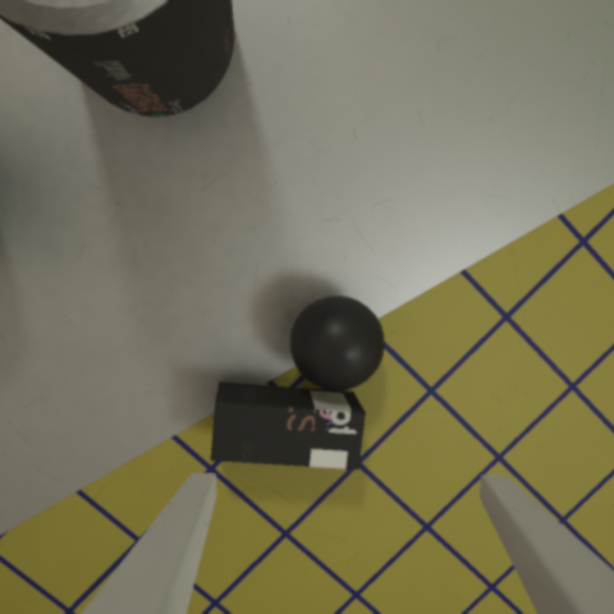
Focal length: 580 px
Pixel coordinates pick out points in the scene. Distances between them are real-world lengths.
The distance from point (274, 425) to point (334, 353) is 4 cm.
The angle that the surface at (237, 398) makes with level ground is 89°.
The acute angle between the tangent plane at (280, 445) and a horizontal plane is 0°.
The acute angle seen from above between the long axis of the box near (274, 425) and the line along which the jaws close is 6°.
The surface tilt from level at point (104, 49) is 90°.
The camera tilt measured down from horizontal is 79°.
